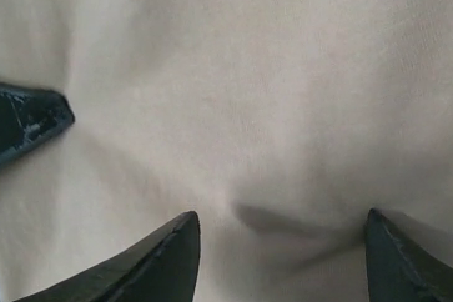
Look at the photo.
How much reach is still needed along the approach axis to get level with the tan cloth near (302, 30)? Approx. 44 mm.
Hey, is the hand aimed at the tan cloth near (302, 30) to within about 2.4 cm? No.
